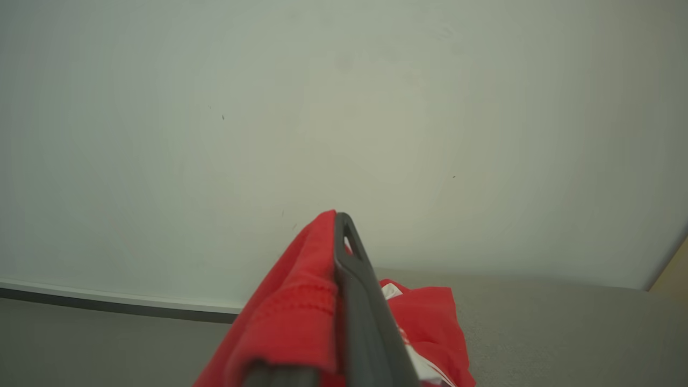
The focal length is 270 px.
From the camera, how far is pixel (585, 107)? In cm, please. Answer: 56.1
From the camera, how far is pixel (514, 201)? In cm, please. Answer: 64.9
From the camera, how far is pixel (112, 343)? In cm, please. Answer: 61.2
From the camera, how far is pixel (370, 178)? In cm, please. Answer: 61.4
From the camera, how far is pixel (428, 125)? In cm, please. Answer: 57.2
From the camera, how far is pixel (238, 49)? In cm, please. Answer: 50.2
